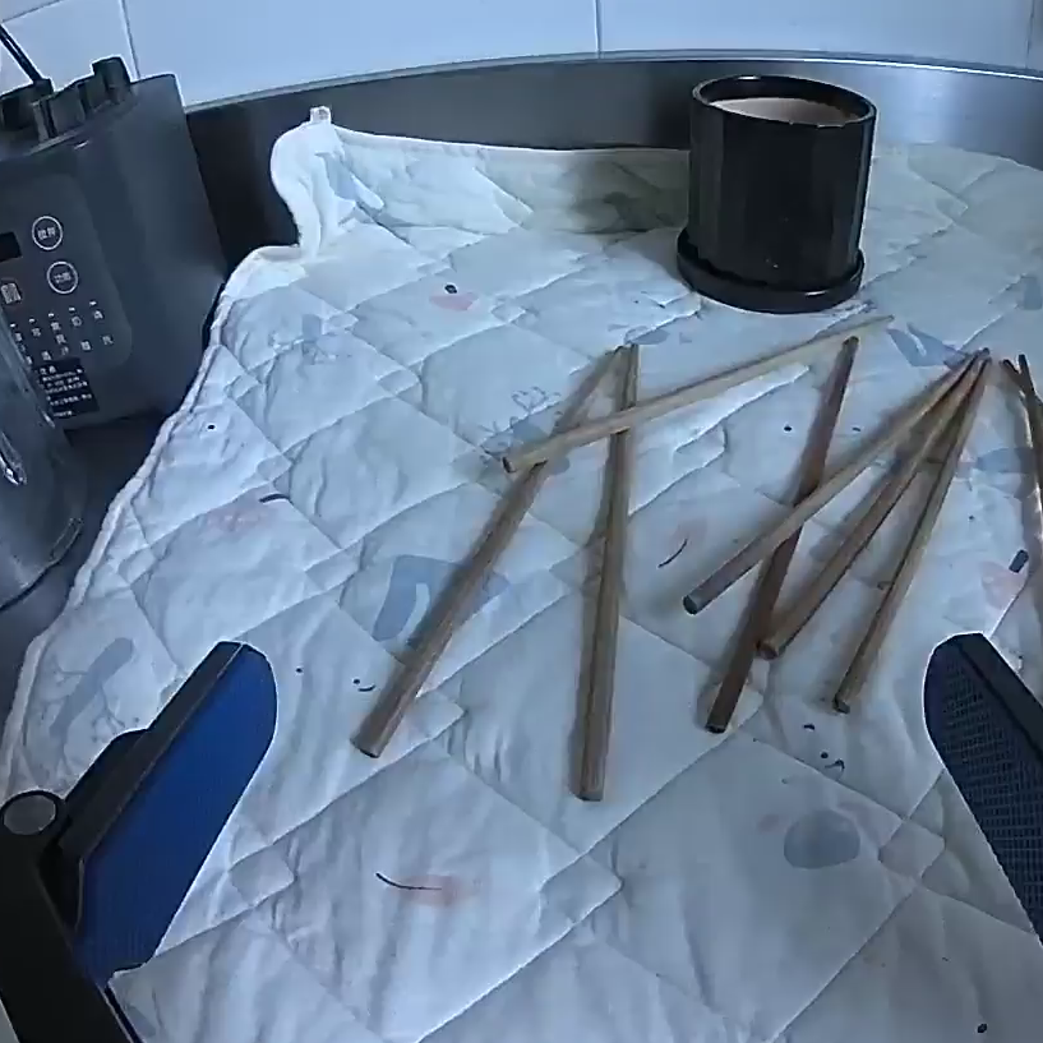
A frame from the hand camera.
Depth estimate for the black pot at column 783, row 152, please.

In this image, the depth of the black pot at column 783, row 152 is roughly 0.377 metres.

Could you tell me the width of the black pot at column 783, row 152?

The black pot at column 783, row 152 is roughly 0.098 metres across.

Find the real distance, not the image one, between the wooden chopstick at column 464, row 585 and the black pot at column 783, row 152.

A string stretched from the wooden chopstick at column 464, row 585 to the black pot at column 783, row 152 would measure 0.261 metres.

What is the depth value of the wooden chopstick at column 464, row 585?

The camera is separated from the wooden chopstick at column 464, row 585 by 0.277 metres.

